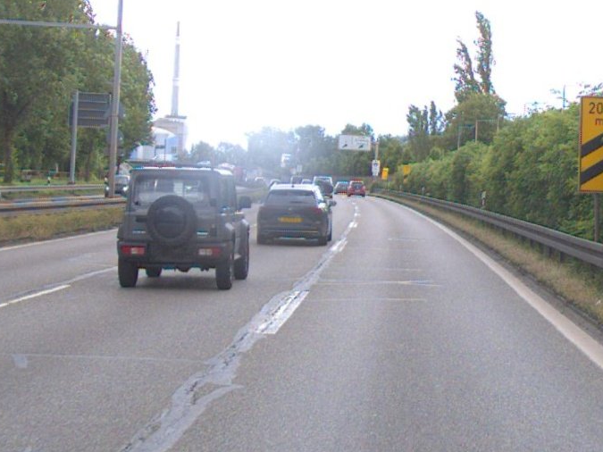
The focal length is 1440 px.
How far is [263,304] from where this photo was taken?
1879cm

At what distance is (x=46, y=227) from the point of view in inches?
1401

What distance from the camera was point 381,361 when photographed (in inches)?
509

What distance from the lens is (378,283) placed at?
22820mm

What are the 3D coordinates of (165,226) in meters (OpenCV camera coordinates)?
(-1.83, 0.00, 19.92)

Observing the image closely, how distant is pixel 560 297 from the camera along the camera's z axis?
66.8ft

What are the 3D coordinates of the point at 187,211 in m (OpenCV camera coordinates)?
(-1.55, -0.20, 20.01)

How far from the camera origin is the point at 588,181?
905 inches

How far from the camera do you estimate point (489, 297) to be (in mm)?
20282

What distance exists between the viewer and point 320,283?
74.4 ft

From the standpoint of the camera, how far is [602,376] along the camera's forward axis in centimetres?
1196

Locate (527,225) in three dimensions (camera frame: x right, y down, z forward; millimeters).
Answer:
(5174, -1, 32686)
